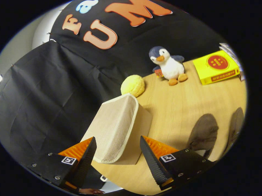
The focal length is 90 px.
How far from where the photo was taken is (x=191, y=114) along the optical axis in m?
0.27

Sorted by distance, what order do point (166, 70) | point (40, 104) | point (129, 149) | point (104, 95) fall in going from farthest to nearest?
point (104, 95) → point (40, 104) → point (166, 70) → point (129, 149)

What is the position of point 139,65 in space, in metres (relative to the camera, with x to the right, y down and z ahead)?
(0.086, -0.339, 0.759)

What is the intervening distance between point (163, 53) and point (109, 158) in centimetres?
47.8

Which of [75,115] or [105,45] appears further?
[75,115]

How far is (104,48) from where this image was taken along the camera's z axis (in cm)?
66.6

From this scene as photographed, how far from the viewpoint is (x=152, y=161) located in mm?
74

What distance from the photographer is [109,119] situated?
10.86 inches

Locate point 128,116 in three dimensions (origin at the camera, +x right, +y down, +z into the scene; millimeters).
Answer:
(-5, 63, 254)

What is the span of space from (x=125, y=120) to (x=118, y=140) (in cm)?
6.4

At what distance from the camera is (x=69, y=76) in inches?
29.25

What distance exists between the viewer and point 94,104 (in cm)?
86.6

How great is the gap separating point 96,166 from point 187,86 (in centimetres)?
66.2

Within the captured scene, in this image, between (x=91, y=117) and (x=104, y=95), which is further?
(x=104, y=95)

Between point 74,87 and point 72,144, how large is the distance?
66.1cm

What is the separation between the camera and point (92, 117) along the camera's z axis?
81.6 cm

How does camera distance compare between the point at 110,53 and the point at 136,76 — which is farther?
the point at 110,53

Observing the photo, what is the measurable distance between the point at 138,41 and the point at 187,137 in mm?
683

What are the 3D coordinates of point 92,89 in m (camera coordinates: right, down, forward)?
(-0.411, -0.108, 0.910)

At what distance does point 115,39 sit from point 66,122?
36.37 inches

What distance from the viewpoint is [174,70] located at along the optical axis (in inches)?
14.86

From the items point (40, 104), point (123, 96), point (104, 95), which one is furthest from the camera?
point (104, 95)

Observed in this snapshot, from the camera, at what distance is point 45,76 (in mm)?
570
